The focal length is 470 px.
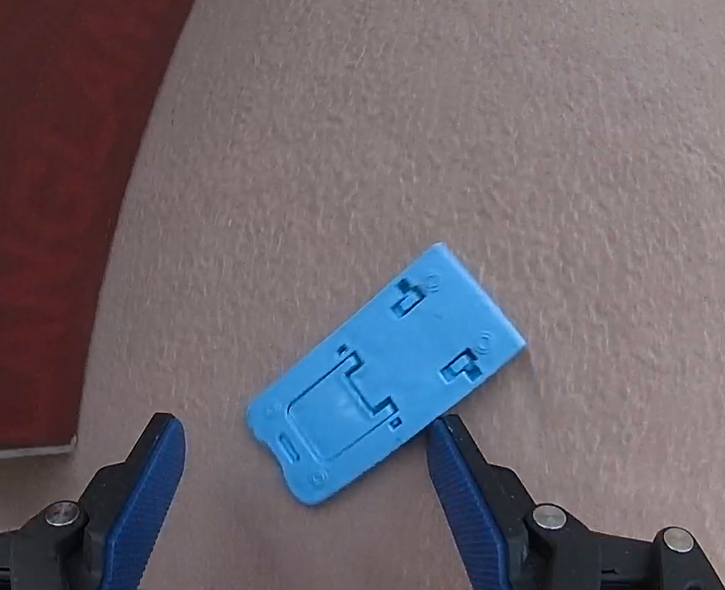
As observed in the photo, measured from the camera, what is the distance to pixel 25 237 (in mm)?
125

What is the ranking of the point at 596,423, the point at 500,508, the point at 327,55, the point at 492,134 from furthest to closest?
the point at 327,55 → the point at 492,134 → the point at 596,423 → the point at 500,508

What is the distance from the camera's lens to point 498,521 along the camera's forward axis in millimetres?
76

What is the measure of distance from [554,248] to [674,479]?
0.076 m

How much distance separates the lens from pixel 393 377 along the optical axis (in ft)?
0.408

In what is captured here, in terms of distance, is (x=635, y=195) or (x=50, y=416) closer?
(x=635, y=195)

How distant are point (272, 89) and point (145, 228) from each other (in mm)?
71

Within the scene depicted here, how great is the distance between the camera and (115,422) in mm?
151

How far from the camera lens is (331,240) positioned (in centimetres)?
14.3

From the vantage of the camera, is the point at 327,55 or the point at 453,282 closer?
the point at 453,282

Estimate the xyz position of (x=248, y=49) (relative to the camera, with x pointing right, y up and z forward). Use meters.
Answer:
(-0.043, 0.099, 0.166)

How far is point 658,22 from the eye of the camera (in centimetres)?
12.7

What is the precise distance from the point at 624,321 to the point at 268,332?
10.6 centimetres

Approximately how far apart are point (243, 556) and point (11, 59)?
17.8 cm

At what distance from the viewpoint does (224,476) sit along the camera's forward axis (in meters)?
0.138

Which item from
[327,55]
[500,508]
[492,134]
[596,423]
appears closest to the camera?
[500,508]

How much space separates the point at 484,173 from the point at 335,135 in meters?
0.050

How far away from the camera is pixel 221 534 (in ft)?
0.440

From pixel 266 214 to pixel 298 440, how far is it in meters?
0.072

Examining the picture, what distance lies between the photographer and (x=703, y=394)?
0.351ft

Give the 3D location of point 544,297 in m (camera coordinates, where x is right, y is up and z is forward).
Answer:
(0.051, -0.001, 0.124)

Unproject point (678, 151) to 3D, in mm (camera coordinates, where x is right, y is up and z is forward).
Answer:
(102, 45, 120)

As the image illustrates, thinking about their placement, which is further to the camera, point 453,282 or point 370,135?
point 370,135
